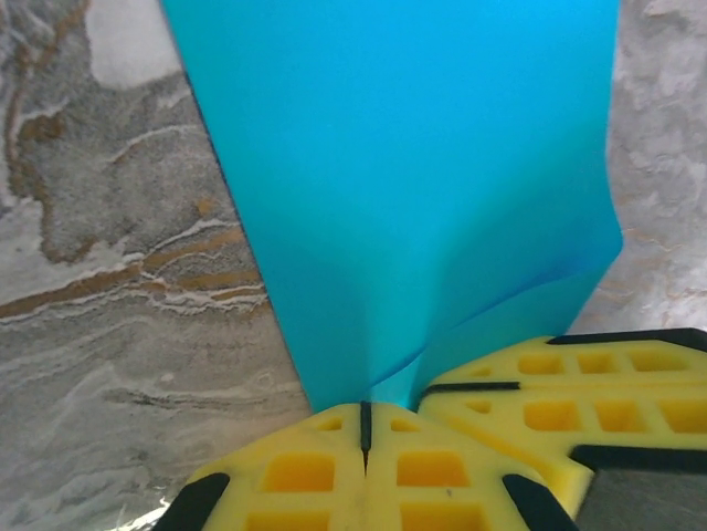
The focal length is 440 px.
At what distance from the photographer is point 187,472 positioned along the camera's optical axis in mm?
78

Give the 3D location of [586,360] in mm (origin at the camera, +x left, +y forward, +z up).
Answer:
(-54, 103, -22)

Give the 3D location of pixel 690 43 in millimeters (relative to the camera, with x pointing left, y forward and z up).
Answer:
(-91, 118, 61)

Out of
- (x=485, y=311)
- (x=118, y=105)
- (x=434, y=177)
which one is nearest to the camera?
(x=118, y=105)

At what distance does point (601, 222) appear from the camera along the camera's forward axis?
0.394 feet

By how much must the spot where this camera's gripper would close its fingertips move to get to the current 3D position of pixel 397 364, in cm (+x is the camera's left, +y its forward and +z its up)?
(-0.7, 0.3, 1.3)

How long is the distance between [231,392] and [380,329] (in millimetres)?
32

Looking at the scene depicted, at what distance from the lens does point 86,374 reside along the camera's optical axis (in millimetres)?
63

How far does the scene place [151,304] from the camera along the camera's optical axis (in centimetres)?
6.5

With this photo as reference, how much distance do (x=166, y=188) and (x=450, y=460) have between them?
0.060 meters

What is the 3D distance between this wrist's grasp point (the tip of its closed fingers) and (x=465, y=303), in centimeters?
3.7

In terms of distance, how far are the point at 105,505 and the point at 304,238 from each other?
5.5 cm

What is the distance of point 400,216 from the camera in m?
0.084

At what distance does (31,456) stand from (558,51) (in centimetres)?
12.0

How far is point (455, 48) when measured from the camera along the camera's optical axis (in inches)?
3.07

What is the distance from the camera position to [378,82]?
0.072 meters

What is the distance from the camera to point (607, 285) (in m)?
0.137

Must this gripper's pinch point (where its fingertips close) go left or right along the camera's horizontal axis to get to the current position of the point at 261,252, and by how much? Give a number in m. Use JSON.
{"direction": "left", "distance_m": 0.017}

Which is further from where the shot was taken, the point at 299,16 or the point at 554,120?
the point at 554,120

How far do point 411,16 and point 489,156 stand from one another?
0.109ft

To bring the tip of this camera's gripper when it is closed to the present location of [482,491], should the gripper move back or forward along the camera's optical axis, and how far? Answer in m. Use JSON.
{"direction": "back", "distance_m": 0.035}

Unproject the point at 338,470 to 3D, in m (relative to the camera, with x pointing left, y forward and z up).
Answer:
(0.003, 0.064, -0.030)

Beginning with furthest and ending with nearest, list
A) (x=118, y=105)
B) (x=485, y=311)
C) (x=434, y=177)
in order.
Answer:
1. (x=485, y=311)
2. (x=434, y=177)
3. (x=118, y=105)

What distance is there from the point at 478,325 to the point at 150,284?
7.5cm

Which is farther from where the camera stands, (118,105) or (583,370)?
(583,370)

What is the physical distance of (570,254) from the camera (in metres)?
0.117

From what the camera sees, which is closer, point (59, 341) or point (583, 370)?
point (59, 341)
